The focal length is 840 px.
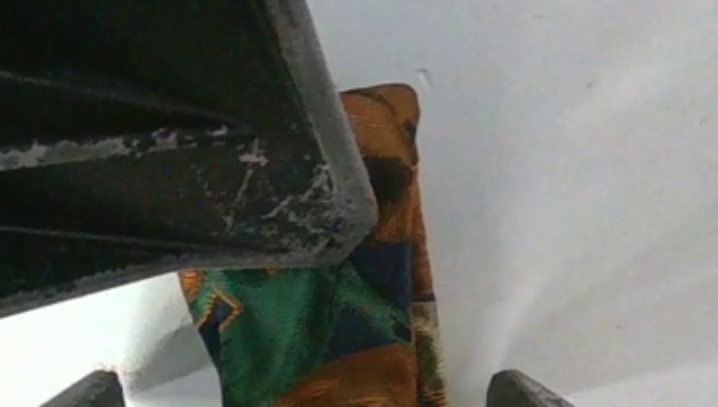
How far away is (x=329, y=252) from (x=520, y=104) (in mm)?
51

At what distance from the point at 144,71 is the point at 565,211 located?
9.2 cm

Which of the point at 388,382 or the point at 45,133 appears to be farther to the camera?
the point at 388,382

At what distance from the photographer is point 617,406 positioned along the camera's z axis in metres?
0.152

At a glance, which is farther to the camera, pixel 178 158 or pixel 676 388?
pixel 676 388

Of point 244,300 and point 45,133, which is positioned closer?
point 45,133

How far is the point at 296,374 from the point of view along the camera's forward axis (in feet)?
0.424

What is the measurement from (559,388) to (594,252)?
0.025 metres

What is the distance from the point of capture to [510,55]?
0.149 metres

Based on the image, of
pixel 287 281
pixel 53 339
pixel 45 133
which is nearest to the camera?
pixel 45 133

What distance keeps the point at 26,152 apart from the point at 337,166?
3.8 cm

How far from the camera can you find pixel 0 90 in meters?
0.073

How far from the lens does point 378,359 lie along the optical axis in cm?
12.9

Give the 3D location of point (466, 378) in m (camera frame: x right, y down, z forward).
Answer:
(0.019, 0.032, 0.152)

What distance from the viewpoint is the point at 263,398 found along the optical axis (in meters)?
0.130

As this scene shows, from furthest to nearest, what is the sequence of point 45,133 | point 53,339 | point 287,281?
point 53,339, point 287,281, point 45,133

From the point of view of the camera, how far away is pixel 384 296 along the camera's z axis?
0.420 feet

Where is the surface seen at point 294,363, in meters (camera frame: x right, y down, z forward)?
(-0.010, 0.025, 0.129)

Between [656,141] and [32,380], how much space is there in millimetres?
120

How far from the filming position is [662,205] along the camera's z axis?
15.0 centimetres

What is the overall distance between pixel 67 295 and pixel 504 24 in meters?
0.089

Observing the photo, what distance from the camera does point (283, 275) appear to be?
12.8 cm

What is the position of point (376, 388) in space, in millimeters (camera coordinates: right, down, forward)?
(3, 29, 130)
